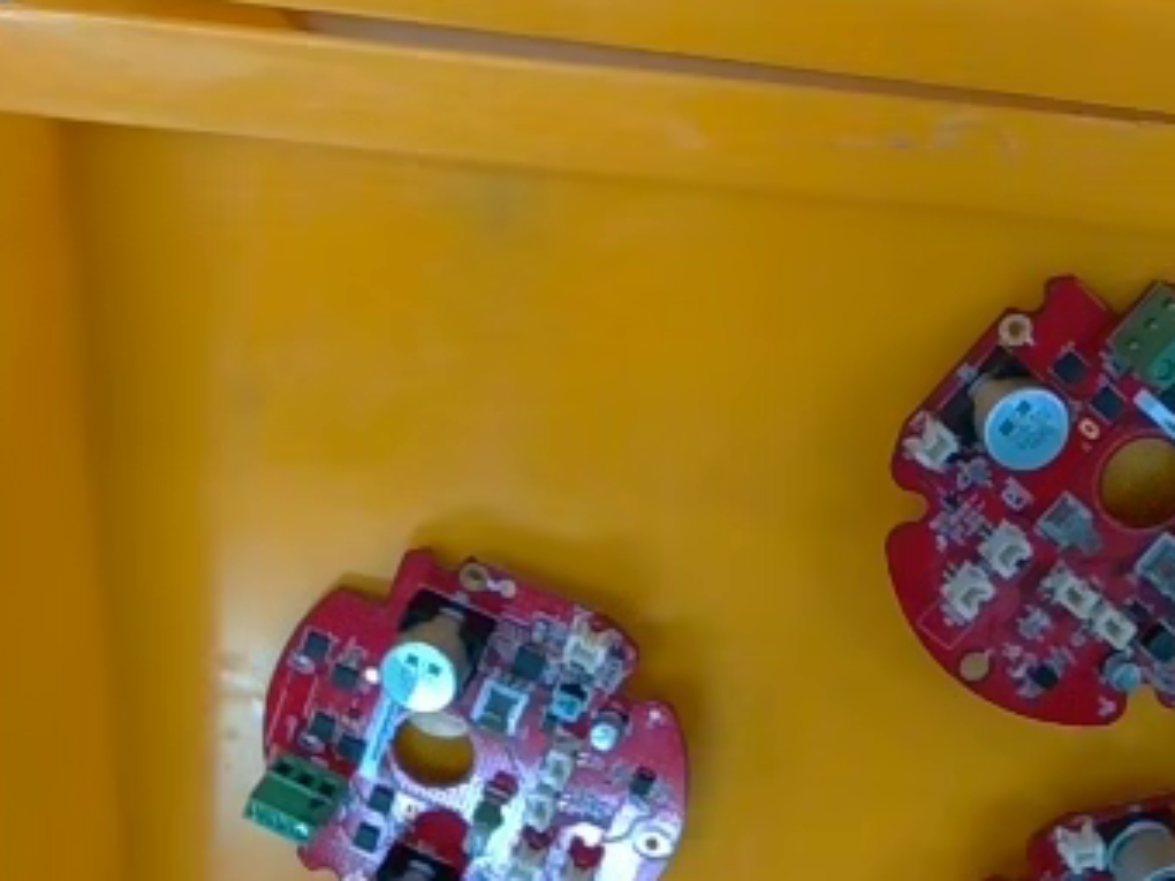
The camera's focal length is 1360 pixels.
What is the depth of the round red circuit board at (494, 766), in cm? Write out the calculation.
True size: about 9.2 cm
Edges: (284, 650), (665, 860)
Apparent size = sqrt((665 - 284)^2 + (860 - 650)^2) = 435 px
Depth = focal length * true size / apparent size = 1360 * 9.2 / 435 = 28.8 cm
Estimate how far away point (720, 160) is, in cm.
18.5
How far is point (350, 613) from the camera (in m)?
0.280
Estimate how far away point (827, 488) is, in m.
0.275
